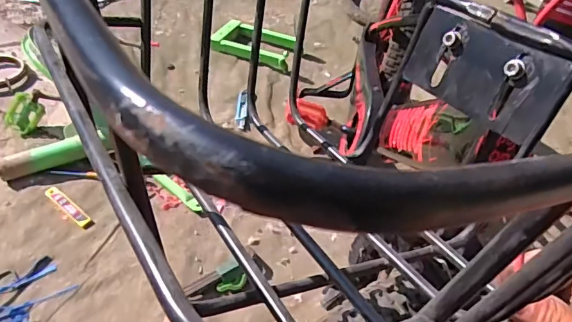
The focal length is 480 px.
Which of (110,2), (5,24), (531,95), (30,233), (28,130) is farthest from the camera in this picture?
(110,2)

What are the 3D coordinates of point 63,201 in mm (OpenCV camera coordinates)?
(-457, 83, 978)

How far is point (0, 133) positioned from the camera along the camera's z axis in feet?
3.601

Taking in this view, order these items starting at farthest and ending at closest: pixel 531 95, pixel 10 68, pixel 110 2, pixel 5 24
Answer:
pixel 110 2
pixel 5 24
pixel 10 68
pixel 531 95

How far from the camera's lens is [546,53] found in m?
0.243

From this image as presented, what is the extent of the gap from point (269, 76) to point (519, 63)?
1.113 metres

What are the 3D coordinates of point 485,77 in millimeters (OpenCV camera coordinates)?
(112, -47, 267)

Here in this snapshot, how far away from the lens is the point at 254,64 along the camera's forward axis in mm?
326

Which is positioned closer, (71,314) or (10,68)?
(71,314)

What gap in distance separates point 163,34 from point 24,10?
436mm

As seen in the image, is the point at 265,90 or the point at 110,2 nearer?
the point at 265,90

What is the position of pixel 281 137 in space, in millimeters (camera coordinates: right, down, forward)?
(-10, -58, 1191)

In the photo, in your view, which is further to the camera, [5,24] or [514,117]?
[5,24]

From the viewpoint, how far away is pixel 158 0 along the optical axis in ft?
4.965

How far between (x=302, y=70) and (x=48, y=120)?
0.679 metres

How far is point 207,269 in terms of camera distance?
911 millimetres

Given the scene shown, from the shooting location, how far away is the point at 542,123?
0.793 ft

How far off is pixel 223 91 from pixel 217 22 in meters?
0.396

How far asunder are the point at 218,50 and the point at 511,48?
1.218 metres

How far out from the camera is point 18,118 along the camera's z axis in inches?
42.78

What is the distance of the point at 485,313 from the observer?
5.87 inches

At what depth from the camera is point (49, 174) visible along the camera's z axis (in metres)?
1.032

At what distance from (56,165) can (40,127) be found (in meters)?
0.137
